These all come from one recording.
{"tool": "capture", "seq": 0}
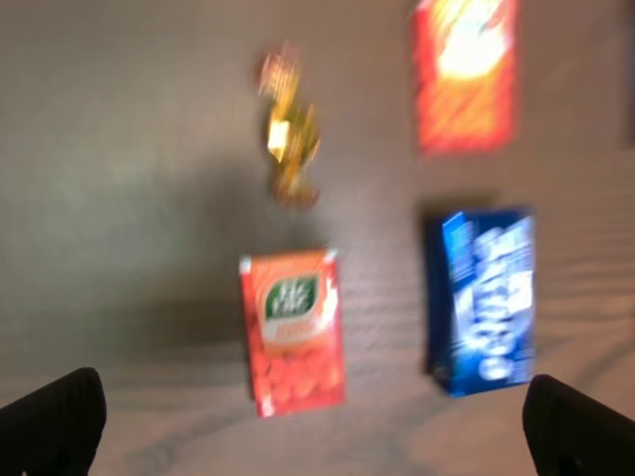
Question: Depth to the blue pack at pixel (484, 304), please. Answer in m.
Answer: 0.183

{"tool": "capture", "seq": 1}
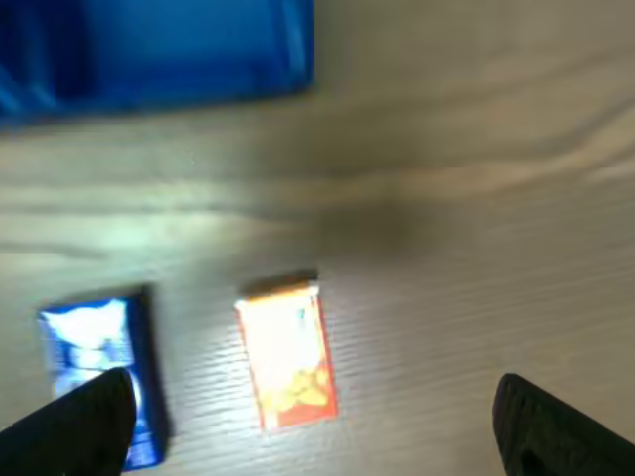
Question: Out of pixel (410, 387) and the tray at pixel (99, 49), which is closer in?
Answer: tray at pixel (99, 49)

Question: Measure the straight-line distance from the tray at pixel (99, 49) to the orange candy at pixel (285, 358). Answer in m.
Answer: 0.163

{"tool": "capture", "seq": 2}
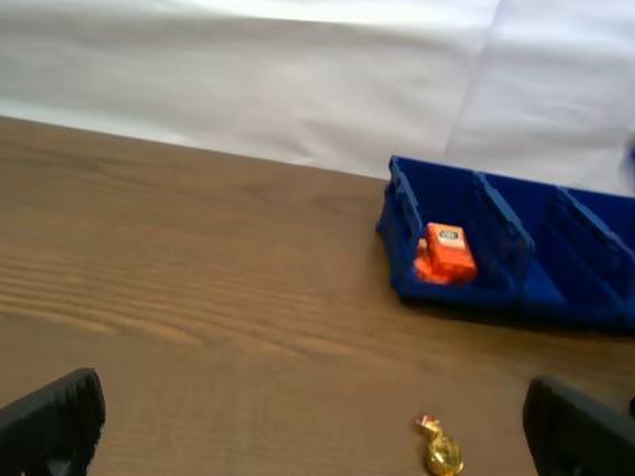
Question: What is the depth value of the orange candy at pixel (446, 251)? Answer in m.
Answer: 0.399

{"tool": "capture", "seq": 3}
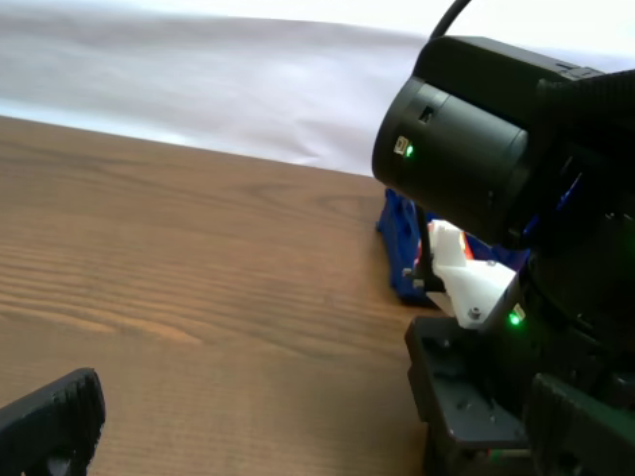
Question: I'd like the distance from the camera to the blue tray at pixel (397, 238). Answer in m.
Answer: 0.424

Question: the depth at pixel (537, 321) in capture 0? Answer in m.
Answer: 0.212

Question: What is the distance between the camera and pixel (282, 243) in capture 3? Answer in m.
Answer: 0.447

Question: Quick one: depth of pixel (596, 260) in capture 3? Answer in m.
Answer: 0.145

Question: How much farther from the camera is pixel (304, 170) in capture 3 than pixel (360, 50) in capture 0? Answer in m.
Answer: 0.425

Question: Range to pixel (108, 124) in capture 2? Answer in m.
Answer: 0.594

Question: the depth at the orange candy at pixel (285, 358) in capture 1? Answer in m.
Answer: 0.200

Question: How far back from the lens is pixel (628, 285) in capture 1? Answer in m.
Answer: 0.246

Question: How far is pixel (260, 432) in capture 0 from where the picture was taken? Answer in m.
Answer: 0.185

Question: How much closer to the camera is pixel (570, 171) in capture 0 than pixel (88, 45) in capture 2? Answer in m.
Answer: 0.329

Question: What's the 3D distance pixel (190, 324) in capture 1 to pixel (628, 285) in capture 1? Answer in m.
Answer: 0.238

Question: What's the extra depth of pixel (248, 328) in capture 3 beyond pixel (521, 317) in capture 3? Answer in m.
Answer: 0.164

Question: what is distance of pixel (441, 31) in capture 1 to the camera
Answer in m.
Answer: 0.221

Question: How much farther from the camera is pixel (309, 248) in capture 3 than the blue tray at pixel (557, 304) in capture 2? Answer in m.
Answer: 0.060

